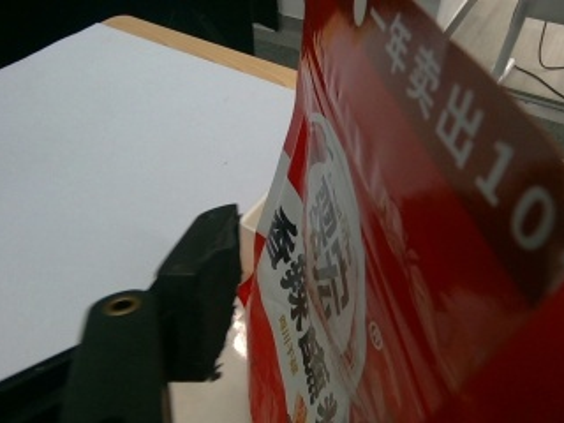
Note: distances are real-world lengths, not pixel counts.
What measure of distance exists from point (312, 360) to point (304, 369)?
17mm

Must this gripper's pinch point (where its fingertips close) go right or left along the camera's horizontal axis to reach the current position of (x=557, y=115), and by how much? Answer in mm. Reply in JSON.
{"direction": "right", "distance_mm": 986}

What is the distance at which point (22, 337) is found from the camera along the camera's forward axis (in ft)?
0.88

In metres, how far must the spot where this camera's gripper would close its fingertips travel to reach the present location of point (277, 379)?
0.09

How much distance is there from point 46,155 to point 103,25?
0.870 ft

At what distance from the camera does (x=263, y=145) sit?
36.7cm

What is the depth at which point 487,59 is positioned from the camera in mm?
1496

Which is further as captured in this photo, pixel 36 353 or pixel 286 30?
pixel 286 30

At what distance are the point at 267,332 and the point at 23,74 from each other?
47.9 cm

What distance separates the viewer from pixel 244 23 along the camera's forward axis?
1.27 metres

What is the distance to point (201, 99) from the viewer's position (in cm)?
42.1

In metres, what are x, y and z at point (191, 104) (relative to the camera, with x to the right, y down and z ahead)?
(-0.096, -0.114, 0.416)

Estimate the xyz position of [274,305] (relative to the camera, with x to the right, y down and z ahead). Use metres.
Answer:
(-0.003, 0.043, 0.177)

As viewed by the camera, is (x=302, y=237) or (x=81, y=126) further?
(x=81, y=126)

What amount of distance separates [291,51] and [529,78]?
0.97m

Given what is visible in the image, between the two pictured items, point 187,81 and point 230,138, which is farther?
point 187,81

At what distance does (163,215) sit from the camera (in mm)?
324

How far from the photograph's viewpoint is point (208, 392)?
0.23 meters

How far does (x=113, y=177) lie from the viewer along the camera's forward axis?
0.36 metres

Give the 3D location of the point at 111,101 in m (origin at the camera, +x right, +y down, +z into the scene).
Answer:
(-0.186, -0.121, 0.431)

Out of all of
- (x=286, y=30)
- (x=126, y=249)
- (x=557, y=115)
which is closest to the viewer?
(x=126, y=249)

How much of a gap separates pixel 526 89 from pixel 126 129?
60.13 inches

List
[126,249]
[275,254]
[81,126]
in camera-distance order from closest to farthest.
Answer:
[275,254]
[126,249]
[81,126]

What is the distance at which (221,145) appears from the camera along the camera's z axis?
1.223 feet

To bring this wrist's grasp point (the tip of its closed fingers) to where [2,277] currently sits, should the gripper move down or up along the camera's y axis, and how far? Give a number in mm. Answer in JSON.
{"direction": "down", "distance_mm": 43}

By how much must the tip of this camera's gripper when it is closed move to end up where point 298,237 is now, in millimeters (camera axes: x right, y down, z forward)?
(-9, 4, 48)

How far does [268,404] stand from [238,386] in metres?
0.06
